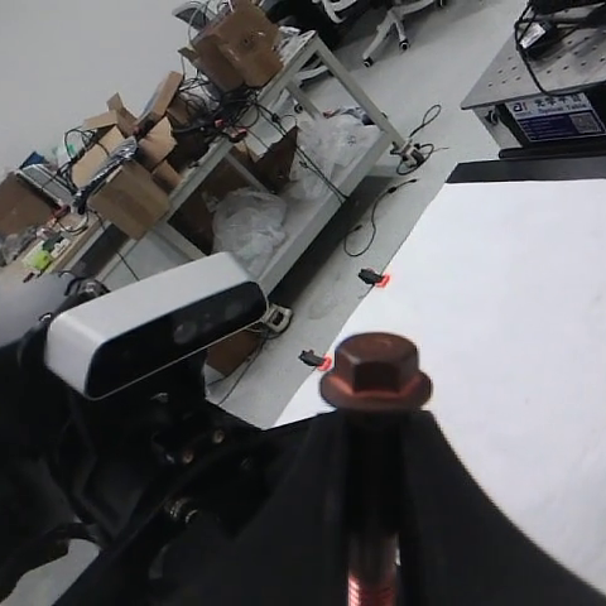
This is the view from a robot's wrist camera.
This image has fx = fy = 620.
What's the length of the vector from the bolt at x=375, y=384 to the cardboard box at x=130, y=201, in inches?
~93.3 in
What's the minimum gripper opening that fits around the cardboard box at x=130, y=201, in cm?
~21.8 cm
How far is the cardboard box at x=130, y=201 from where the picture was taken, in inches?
~89.9 in
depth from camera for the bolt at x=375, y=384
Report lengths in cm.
~10.3 cm
